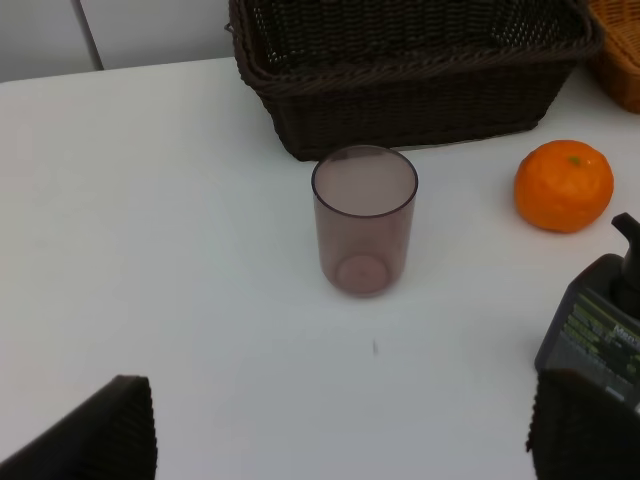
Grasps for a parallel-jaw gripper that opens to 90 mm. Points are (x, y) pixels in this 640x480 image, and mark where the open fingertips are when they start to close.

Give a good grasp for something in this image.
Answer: [[298, 208], [429, 211]]

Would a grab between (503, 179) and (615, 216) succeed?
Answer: Yes

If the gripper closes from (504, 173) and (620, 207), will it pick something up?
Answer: Yes

